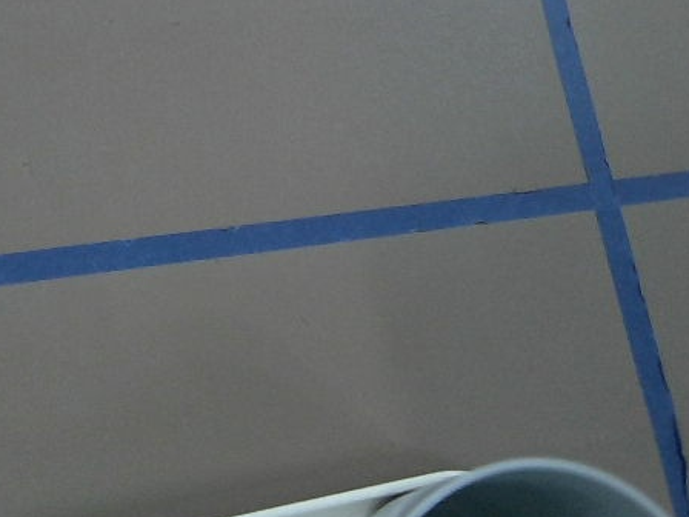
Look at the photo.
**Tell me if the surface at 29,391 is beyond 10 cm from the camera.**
yes

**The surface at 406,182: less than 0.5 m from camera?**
yes

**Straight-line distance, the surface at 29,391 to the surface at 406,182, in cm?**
13.9 cm

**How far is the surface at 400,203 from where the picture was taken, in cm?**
24.6 cm

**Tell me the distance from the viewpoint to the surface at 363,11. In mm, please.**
260 mm

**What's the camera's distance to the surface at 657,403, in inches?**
9.7 in

